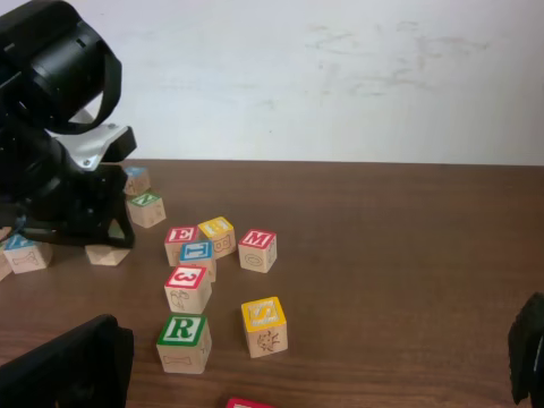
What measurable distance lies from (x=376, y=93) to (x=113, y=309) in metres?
0.454

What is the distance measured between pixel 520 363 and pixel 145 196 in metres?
0.447

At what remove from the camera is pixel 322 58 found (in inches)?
21.26

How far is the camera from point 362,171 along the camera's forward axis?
578 mm

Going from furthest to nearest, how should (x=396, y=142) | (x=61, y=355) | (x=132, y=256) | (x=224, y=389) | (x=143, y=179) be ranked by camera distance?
(x=396, y=142)
(x=143, y=179)
(x=132, y=256)
(x=224, y=389)
(x=61, y=355)

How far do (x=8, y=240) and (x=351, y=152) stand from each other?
472mm

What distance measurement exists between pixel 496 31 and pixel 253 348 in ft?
1.709

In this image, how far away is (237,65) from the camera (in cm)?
56.4

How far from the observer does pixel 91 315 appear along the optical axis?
344 millimetres

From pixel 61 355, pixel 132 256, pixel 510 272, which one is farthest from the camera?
pixel 132 256

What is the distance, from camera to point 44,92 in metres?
0.271

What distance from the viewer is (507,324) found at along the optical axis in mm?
298

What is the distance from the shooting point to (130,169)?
1.788ft

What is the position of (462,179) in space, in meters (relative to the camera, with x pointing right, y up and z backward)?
(0.291, 0.037, -0.537)

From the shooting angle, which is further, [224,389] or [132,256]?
[132,256]

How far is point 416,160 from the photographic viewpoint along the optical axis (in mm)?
597

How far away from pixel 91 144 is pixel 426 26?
0.453 meters

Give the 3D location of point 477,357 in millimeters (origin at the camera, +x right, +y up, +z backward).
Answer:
(161, -120, -274)

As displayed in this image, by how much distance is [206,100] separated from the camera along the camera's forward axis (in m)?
0.599

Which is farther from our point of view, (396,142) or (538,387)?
(396,142)

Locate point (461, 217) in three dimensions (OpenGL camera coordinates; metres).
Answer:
(0.242, -0.017, -0.449)

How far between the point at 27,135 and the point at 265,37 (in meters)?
0.365

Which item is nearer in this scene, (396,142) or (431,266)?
(431,266)
